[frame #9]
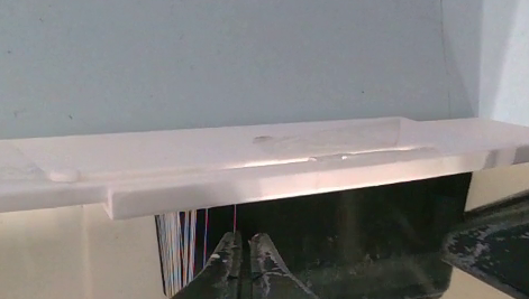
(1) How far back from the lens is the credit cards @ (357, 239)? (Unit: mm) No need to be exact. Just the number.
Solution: 182
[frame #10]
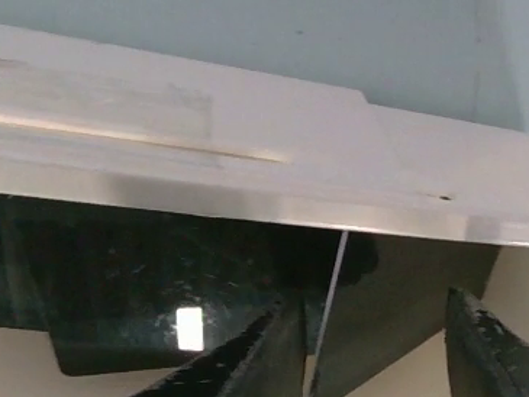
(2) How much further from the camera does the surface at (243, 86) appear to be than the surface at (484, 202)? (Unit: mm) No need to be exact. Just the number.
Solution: 30
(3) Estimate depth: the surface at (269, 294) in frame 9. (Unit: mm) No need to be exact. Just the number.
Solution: 93
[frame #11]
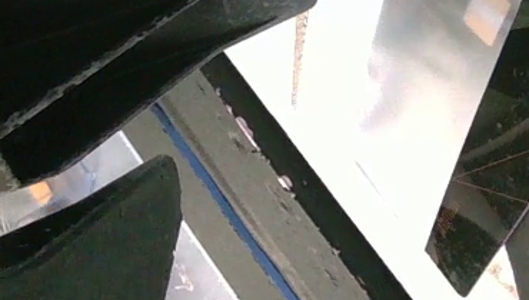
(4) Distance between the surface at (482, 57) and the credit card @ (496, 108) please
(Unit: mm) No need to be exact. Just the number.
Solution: 11
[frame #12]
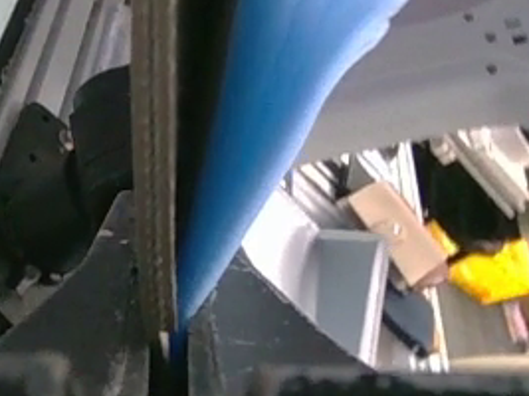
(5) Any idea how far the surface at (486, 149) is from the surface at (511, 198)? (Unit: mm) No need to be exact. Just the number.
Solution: 107
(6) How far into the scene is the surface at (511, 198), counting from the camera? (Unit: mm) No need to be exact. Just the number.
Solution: 1439
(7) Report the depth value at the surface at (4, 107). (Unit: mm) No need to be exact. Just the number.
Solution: 554
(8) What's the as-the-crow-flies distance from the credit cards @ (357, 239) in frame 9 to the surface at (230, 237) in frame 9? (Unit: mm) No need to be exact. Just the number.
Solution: 64
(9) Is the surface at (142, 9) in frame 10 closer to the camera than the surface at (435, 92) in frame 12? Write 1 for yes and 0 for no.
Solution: 1
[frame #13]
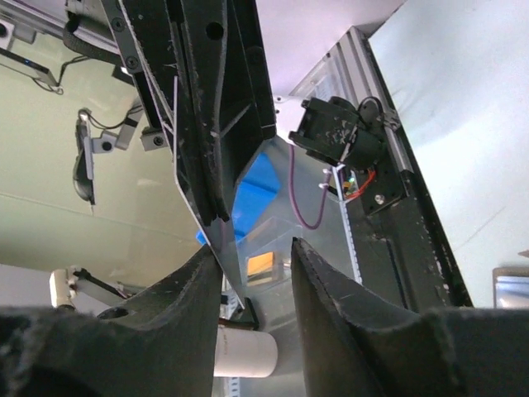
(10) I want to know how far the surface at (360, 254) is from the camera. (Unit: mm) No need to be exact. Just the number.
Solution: 537
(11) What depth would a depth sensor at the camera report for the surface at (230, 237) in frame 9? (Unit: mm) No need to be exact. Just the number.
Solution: 138
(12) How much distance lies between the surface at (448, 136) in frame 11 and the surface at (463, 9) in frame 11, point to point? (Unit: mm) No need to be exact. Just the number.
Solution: 31
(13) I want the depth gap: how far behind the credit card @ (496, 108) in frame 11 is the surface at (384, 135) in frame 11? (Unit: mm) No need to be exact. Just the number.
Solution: 39
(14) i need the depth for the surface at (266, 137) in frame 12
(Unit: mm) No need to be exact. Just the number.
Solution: 90
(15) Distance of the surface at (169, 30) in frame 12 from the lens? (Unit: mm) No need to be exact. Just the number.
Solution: 76
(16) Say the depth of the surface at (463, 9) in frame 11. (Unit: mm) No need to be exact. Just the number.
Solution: 116
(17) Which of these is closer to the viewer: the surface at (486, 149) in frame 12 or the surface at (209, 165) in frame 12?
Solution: surface at (209, 165) in frame 12
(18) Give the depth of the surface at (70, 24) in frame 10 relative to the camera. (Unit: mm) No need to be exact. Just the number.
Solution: 153
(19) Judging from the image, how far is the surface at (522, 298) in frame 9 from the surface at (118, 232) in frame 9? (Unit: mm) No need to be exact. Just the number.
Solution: 136
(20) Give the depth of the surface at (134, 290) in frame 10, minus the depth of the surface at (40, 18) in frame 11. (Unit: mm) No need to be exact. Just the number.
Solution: 38
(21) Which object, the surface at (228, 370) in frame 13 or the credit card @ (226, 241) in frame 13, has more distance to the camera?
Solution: surface at (228, 370) in frame 13
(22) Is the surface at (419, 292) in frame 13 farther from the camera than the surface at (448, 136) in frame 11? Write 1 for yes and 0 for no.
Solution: 1
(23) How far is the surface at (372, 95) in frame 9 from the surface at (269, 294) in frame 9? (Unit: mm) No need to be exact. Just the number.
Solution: 132
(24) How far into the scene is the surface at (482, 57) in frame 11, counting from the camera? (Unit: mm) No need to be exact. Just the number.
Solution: 117
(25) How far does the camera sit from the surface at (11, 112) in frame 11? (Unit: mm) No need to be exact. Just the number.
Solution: 108
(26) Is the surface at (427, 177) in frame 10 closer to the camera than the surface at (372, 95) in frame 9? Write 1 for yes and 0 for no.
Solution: 1
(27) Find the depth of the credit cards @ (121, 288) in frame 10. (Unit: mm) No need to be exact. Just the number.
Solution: 145
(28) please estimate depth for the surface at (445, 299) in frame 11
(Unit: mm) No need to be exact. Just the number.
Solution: 199
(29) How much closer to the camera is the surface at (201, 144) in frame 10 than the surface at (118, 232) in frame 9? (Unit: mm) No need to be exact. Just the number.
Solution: 51
